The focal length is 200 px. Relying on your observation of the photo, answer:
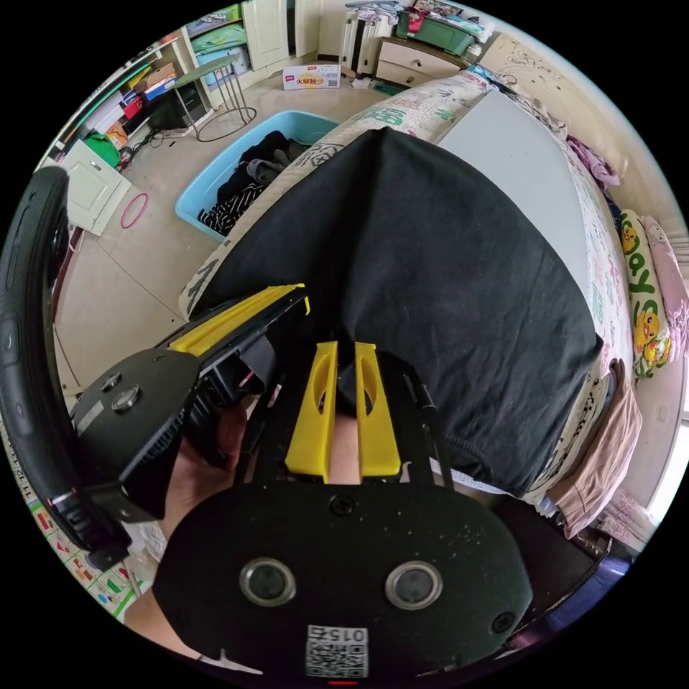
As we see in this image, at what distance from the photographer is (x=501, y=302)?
0.717 feet

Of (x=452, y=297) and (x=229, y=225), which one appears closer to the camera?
(x=452, y=297)

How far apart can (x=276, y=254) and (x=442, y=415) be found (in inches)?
10.51

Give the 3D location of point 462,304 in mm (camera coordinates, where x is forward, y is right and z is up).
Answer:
(212, 141, 49)

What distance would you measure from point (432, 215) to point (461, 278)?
0.09m

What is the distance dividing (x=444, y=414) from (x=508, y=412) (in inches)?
4.47

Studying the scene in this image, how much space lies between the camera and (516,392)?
21.9 cm

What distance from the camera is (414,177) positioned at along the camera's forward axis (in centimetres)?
20.6

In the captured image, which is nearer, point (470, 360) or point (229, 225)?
point (470, 360)

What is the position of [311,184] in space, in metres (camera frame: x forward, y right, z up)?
(0.203, -0.041, 0.203)

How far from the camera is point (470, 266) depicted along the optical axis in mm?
212

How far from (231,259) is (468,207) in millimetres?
316

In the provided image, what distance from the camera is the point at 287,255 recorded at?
20.1cm

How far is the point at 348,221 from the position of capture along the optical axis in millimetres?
205

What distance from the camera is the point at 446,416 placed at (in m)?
0.21

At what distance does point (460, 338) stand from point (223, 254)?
12.23 inches

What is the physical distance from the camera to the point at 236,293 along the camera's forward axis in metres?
0.19

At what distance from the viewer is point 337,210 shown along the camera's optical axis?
0.681 ft

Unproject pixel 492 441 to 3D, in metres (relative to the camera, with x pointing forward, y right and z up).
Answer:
(0.216, 0.212, -0.136)
